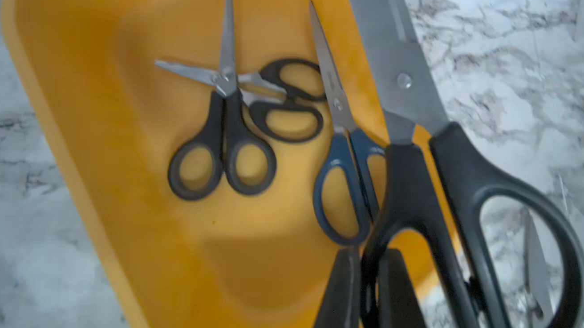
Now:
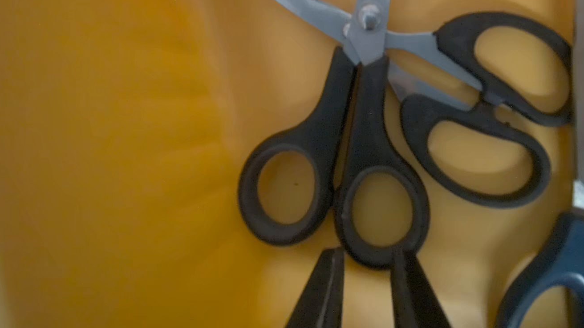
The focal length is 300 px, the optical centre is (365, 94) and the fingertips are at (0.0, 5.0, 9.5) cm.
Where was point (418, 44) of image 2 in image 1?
[251, 78]
